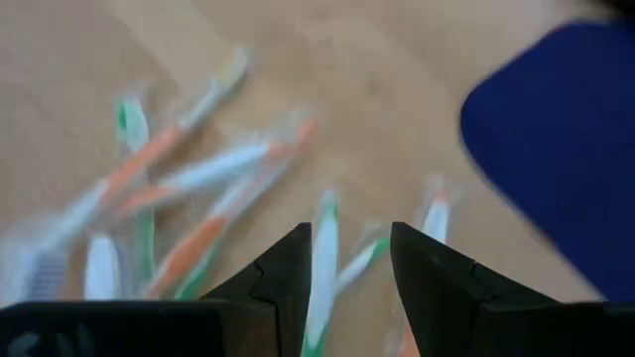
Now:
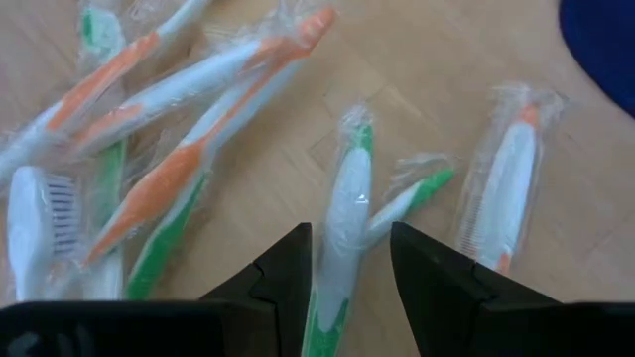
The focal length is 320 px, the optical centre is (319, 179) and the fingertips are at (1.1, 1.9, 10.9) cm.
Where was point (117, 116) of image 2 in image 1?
[155, 193]
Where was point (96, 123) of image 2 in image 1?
[136, 198]
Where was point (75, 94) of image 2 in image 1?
[119, 174]
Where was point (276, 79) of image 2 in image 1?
[277, 169]
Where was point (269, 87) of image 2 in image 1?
[272, 175]
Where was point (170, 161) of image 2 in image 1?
[202, 229]
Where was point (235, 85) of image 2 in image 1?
[250, 175]
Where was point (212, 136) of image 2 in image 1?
[233, 210]
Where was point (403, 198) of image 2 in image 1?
[365, 254]
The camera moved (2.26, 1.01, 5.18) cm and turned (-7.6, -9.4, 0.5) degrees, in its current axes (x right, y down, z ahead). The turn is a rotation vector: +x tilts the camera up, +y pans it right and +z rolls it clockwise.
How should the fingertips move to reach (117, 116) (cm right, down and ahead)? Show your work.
In image 1: (155, 193)
Lens distortion: small
With the camera's turn undone = (155, 193) rotated by (7.6, 9.4, -0.5) degrees = (216, 152)
Parallax in x = 216 - 117 = 99 px
Pixels from centre = 216 - 319 = -103 px
Depth = (focal length × move right - pixels from centre × move ahead) / parallax = (320 × 2.26 - (-103) × 5.18) / 99 = (723.2 - (-533.54)) / 99 = 1256.74 / 99 = 12.7 cm
Right of the camera = (x - centre x) × depth / focal length = (117 - 319) × 12.7 / 320 = -8.0 cm
Down from the camera = (y - centre y) × depth / focal length = (116 - 179) × 12.7 / 320 = -2.5 cm
From the fingertips = (right, down, depth) - fingertips = (-8.0, -2.5, 12.7) - (1.1, 1.9, 10.9) = (-9.1, -4.4, 1.8) cm
Between the fingers? no
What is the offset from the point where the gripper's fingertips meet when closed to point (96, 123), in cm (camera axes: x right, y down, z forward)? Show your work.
In image 1: (136, 198)
Lens distortion: small
With the camera's turn undone = (136, 198) rotated by (7.6, 9.4, -0.5) degrees = (200, 157)
Parallax in x = 200 - 96 = 104 px
Pixels from centre = 200 - 319 = -119 px
Depth = (focal length × move right - pixels from centre × move ahead) / parallax = (320 × 2.26 - (-119) × 5.18) / 104 = (723.2 - (-616.42)) / 104 = 1339.62 / 104 = 12.9 cm
Right of the camera = (x - centre x) × depth / focal length = (96 - 319) × 12.9 / 320 = -9.0 cm
Down from the camera = (y - centre y) × depth / focal length = (123 - 179) × 12.9 / 320 = -2.3 cm
From the fingertips = (right, down, depth) - fingertips = (-9.0, -2.3, 12.9) - (1.1, 1.9, 10.9) = (-10.1, -4.2, 2.0) cm
Between the fingers? no
